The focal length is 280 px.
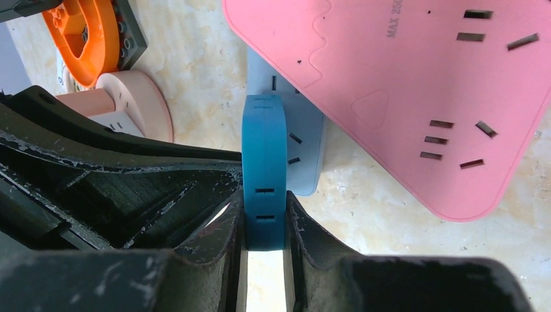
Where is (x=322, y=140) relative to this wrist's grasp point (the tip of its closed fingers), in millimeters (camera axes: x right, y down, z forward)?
(29, -30, 3)

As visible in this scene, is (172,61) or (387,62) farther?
(172,61)

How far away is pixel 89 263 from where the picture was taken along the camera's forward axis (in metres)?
0.03

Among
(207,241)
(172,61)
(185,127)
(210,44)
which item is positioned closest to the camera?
(207,241)

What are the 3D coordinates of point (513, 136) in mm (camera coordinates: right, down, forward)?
(79, -7, 92)

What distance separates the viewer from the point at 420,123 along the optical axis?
0.10 meters

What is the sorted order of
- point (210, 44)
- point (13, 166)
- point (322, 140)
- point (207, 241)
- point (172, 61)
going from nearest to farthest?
point (207, 241) → point (13, 166) → point (322, 140) → point (210, 44) → point (172, 61)

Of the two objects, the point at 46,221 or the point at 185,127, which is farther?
the point at 185,127

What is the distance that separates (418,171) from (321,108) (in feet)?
0.14

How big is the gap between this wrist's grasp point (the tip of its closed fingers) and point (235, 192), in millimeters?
19

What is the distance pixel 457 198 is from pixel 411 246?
0.224 feet

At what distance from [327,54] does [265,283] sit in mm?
231

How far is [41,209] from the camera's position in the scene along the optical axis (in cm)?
11.2

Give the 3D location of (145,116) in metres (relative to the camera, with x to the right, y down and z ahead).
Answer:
(-0.119, -0.037, 0.254)

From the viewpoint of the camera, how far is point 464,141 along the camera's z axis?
3.84 inches

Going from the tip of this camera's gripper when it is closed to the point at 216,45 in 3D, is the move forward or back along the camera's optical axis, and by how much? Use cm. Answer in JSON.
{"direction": "forward", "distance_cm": 5.8}

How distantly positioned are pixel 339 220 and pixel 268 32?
0.13 m

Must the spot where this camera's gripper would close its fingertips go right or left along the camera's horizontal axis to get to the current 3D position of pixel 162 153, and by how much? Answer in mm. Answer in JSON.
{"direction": "left", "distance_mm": 58}

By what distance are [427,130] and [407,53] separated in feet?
0.09

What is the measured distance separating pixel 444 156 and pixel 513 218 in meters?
0.06

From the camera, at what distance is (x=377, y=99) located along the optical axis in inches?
3.96

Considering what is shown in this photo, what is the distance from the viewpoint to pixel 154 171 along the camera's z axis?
0.438ft

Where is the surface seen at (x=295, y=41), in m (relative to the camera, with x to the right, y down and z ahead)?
(0.007, -0.042, 0.102)

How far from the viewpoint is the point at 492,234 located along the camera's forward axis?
0.14 metres

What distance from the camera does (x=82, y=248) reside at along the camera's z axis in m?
0.12

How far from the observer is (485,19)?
0.08 meters

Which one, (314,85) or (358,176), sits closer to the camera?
(314,85)
